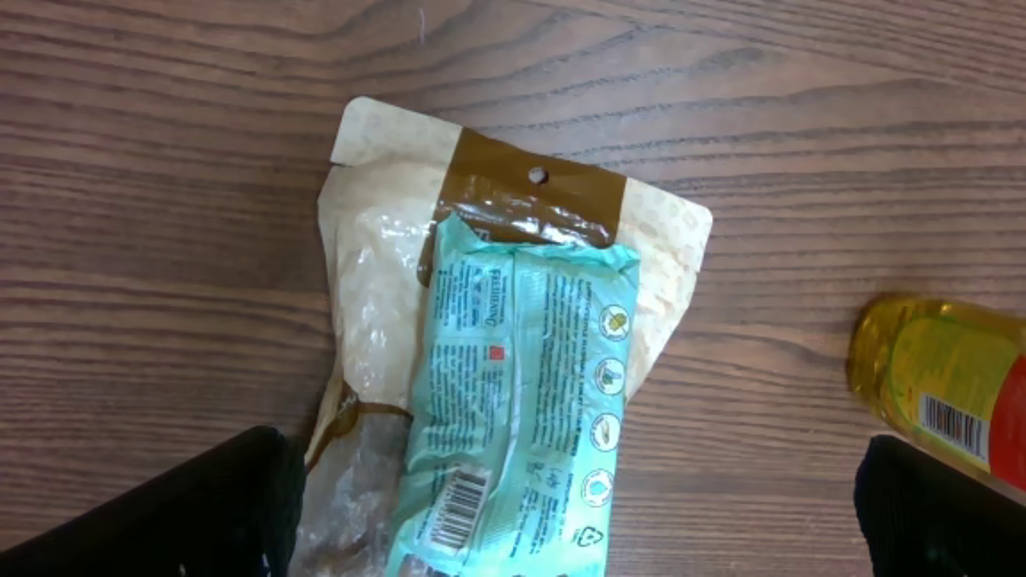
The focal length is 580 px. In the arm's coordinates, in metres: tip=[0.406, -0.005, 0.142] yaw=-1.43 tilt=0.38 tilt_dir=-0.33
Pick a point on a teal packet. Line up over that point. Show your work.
Teal packet: at (517, 398)
Where the gripper would land: (514, 318)
Offset right in the picture ≈ 0.000 m
Offset up in the picture ≈ -0.028 m
Picture right, in the arm's axes = (cos(yaw), sin(yaw)) = (cos(-1.43), sin(-1.43)) = (0.140, -0.990)
Picture up, in the arm's axes = (-sin(yaw), cos(yaw)) = (0.990, 0.140)
Move = offset right × picture right + offset up × picture up = 0.000 × (0.140, -0.990) + (-0.028) × (0.990, 0.140) = (-0.028, -0.004) m
New position = tip + move = (0.406, -0.005) + (-0.028, -0.004) = (0.378, -0.009) m
Length of the move = √((-0.028)² + (-0.004)²) = 0.028 m
Already lined up (within 0.02 m)? 0.028 ≥ 0.02, so no
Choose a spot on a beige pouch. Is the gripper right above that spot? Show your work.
Beige pouch: at (385, 292)
Where the gripper would land: (514, 318)
Offset right in the picture ≈ -0.046 m
Offset up in the picture ≈ 0.006 m
Picture right, in the arm's axes = (cos(yaw), sin(yaw)) = (cos(-1.43), sin(-1.43)) = (0.140, -0.990)
Picture up, in the arm's axes = (-sin(yaw), cos(yaw)) = (0.990, 0.140)
Move = offset right × picture right + offset up × picture up = -0.046 × (0.140, -0.990) + 0.006 × (0.990, 0.140) = (-0.001, 0.046) m
New position = tip + move = (0.406, -0.005) + (-0.001, 0.046) = (0.405, 0.041) m
Length of the move = √((-0.001)² + 0.046²) = 0.046 m
Lined up (within 0.02 m)? 0.046 ≥ 0.02, so no
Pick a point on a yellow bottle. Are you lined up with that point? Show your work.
Yellow bottle: at (996, 410)
Where the gripper would land: (514, 318)
Offset right in the picture ≈ 0.175 m
Offset up in the picture ≈ -0.036 m
Picture right, in the arm's axes = (cos(yaw), sin(yaw)) = (cos(-1.43), sin(-1.43)) = (0.140, -0.990)
Picture up, in the arm's axes = (-sin(yaw), cos(yaw)) = (0.990, 0.140)
Move = offset right × picture right + offset up × picture up = 0.175 × (0.140, -0.990) + (-0.036) × (0.990, 0.140) = (-0.011, -0.178) m
New position = tip + move = (0.406, -0.005) + (-0.011, -0.178) = (0.395, -0.183) m
Length of the move = √((-0.011)² + (-0.178)²) = 0.178 m
Lined up (within 0.02 m)? 0.178 ≥ 0.02, so no
